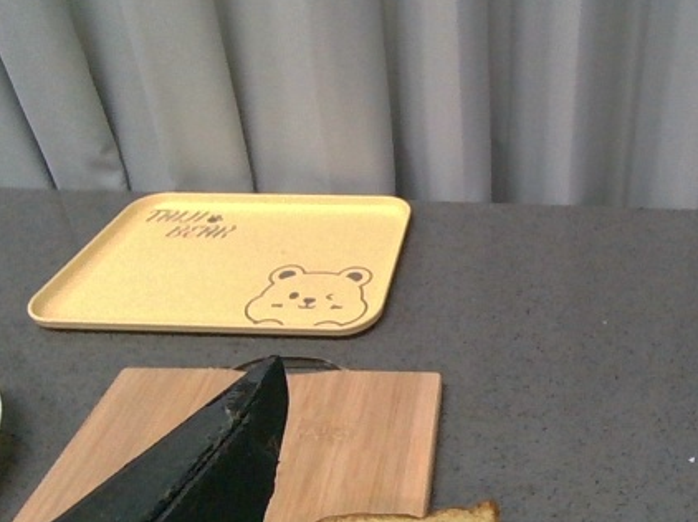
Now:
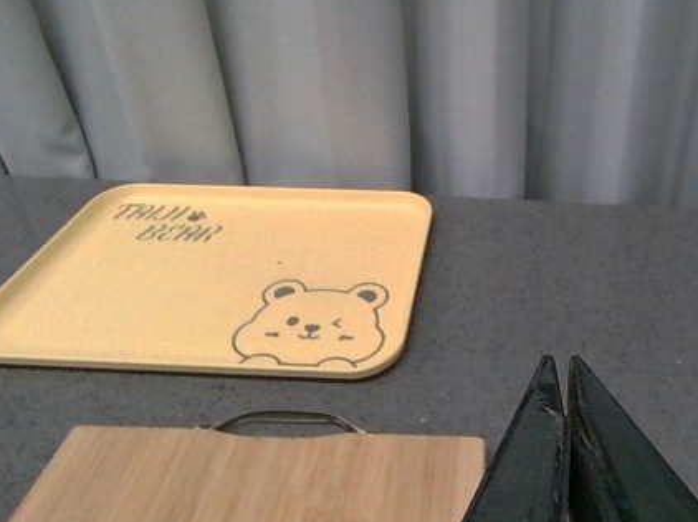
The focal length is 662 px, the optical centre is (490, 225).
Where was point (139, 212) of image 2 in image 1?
[167, 215]
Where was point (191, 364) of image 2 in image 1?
[212, 326]
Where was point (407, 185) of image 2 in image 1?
[392, 191]
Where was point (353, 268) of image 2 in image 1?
[342, 256]
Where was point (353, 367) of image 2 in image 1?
[341, 327]
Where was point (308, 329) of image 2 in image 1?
[306, 301]
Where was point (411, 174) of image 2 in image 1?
[395, 182]
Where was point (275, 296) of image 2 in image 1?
[279, 277]
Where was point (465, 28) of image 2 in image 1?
[435, 59]
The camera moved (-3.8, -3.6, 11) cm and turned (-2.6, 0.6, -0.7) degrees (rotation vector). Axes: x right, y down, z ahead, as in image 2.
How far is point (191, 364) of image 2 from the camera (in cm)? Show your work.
Same point in image 1: (212, 326)
Lens distortion: small
With the camera's turn undone = (212, 326) rotated by (2.6, -0.6, 0.7) degrees = (204, 292)
Parallax in y = 292 - 364 = -72 px
Pixels from centre = 292 - 225 = 67 px
Depth = (focal length * move down - pixels from centre * move ahead) / parallax = (662 * (-3.6) - 67 * 11) / (-72) = (-2383.2 - 737) / (-72) = -3120.2 / (-72) = 43.3 cm
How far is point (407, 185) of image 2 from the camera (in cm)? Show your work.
Same point in image 1: (392, 191)
Lens distortion: small
With the camera's turn undone = (392, 191) rotated by (2.6, -0.6, 0.7) degrees = (385, 159)
Parallax in y = 159 - 185 = -26 px
Pixels from centre = 159 - 225 = -66 px
Depth = (focal length * move down - pixels from centre * move ahead) / parallax = (662 * (-3.6) - (-66) * 11) / (-26) = (-2383.2 - (-726)) / (-26) = -1657.2 / (-26) = 63.7 cm
